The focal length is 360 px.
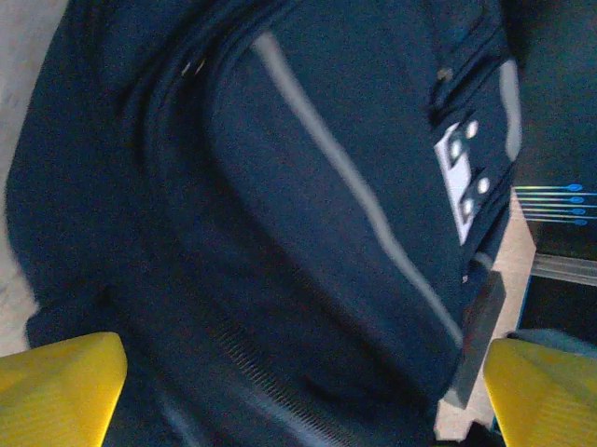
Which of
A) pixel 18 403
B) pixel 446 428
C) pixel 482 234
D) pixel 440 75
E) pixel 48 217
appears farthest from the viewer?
pixel 446 428

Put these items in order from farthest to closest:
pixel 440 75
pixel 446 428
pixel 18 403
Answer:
pixel 446 428 → pixel 440 75 → pixel 18 403

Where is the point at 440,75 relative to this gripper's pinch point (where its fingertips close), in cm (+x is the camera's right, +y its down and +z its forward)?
(10.7, -14.7, 18.3)

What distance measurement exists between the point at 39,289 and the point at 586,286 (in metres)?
0.931

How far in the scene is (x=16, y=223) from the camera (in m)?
0.141

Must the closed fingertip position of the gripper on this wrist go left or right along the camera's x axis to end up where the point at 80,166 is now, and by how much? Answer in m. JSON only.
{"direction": "left", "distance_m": 0.082}

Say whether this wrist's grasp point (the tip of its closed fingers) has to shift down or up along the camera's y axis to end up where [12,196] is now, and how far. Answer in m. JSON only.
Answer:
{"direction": "up", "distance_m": 0.044}

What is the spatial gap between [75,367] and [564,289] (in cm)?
93.3

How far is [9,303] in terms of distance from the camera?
0.497 ft

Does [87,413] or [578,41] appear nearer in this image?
[87,413]

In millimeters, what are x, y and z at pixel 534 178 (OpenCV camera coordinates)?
(387, -73, 590)

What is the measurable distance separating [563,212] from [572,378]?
70.6 cm

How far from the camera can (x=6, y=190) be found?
14.3 centimetres

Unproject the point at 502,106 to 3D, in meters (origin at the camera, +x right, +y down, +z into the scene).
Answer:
(0.200, -0.114, 0.353)

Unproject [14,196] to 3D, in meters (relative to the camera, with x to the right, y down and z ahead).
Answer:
(-0.110, -0.010, 0.139)

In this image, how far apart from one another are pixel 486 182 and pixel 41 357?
0.364 metres

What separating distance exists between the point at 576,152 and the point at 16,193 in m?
0.625

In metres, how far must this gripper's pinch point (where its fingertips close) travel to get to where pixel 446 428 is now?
0.540

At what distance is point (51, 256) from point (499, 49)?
39.1 cm

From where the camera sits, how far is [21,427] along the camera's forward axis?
6.2 centimetres

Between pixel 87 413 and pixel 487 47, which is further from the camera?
pixel 487 47

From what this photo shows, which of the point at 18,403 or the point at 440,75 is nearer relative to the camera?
the point at 18,403

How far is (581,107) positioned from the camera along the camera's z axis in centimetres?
44.0

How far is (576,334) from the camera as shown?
72.0 centimetres

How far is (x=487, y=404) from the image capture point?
64.4 cm

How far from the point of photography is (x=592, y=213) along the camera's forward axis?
60.7 centimetres

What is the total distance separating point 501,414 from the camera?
87 millimetres
